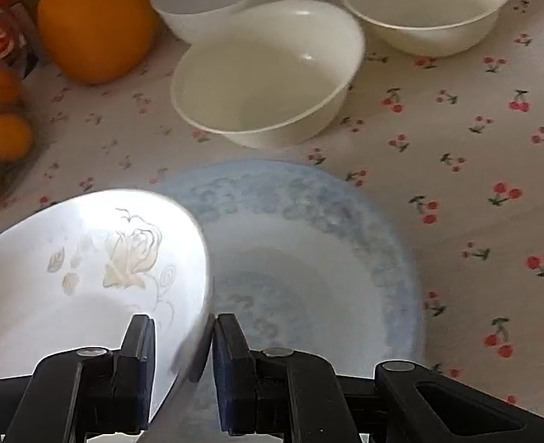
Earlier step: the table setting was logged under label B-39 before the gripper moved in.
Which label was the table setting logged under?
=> B-39
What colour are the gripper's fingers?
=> Black
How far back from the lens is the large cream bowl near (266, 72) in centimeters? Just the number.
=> 34.1
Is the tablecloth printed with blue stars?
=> No, the tablecloth is printed with small red flowers or berries and green-grey leaves.
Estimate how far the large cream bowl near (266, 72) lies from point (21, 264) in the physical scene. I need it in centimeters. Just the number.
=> 20.3
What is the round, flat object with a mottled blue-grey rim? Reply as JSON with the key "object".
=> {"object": "plate"}
